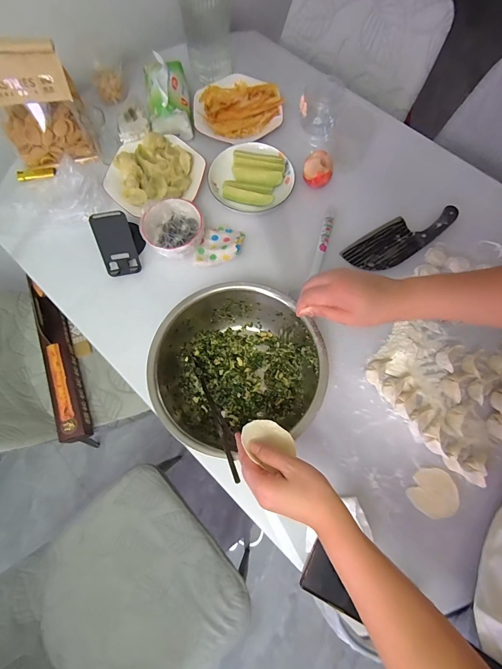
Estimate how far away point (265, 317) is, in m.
0.474
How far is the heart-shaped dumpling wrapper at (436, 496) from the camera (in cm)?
51.1
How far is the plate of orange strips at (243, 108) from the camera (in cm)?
72.9
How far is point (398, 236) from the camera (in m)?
0.636
